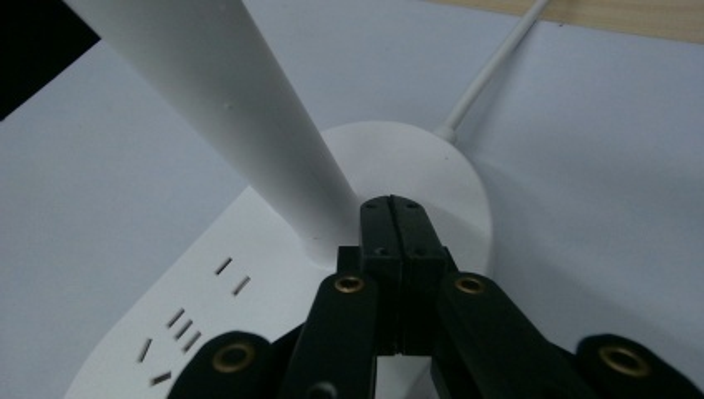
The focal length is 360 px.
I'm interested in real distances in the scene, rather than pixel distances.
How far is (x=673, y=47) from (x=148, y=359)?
0.794ft

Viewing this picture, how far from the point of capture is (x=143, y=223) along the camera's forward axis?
0.680ft

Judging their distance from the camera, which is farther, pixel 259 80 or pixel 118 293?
pixel 118 293

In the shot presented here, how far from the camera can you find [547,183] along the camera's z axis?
0.14m

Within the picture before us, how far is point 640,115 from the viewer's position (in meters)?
0.14

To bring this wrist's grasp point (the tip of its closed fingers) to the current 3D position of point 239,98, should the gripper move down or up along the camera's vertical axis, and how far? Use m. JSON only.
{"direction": "up", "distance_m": 0.025}

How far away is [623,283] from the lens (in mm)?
116

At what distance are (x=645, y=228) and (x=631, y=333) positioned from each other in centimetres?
3.7

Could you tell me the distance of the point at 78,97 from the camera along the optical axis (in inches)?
12.67

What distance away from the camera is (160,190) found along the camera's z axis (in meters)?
0.22

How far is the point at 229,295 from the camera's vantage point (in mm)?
126

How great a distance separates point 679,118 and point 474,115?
2.99 inches

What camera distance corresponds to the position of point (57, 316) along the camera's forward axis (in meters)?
0.19

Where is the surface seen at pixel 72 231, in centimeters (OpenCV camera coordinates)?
(-17.6, 2.1, 22.5)

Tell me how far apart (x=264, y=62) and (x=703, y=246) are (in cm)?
14.2

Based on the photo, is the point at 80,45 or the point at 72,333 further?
the point at 80,45

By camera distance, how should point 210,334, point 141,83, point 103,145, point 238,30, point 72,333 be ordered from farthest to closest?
point 141,83 → point 103,145 → point 72,333 → point 210,334 → point 238,30

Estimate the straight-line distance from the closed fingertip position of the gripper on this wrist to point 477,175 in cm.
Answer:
3.7

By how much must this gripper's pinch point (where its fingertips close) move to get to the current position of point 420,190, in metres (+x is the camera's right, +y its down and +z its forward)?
(0.015, -0.010, 0.012)

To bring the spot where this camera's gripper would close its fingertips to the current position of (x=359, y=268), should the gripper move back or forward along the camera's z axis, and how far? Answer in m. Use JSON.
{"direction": "back", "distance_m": 0.031}

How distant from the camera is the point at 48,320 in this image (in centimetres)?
19.3

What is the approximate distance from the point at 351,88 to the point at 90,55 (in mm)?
315

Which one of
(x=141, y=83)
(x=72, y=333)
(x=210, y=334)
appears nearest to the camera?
(x=210, y=334)

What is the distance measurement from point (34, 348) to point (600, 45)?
31.8 centimetres

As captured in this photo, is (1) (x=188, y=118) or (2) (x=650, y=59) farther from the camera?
(2) (x=650, y=59)

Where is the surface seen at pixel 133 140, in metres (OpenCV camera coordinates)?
(-0.155, -0.042, 0.256)

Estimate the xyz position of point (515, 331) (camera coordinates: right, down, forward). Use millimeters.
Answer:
(26, 21, 56)
